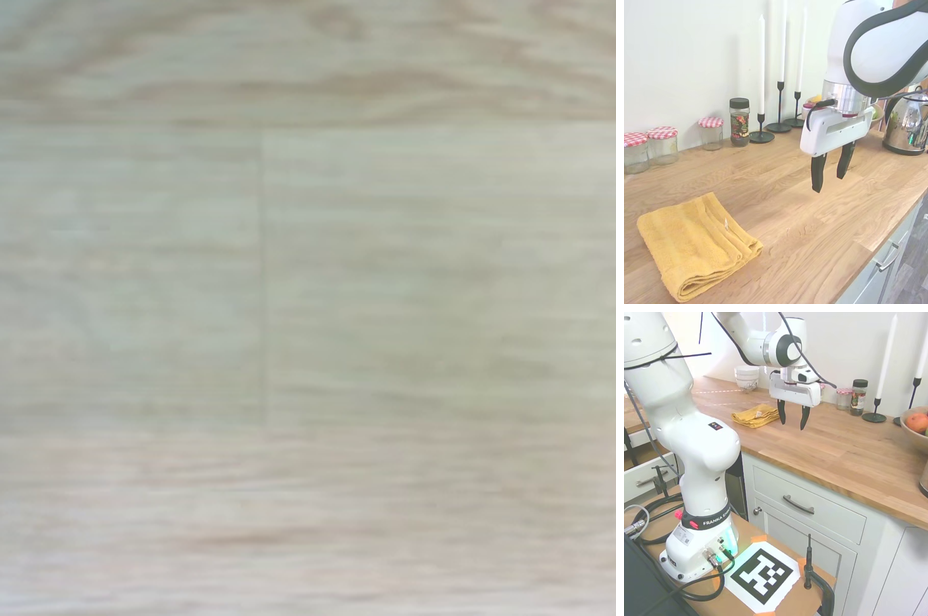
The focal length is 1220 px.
viewer distance to the counter at [371, 331] ... 20.5 centimeters
Euclidean point [289, 292]–point [423, 13] ... 5.2 centimeters
true distance point [376, 205] to the counter at [371, 331] ... 2.1 centimeters
lens-to-point [474, 278] distance ... 20.5 centimeters
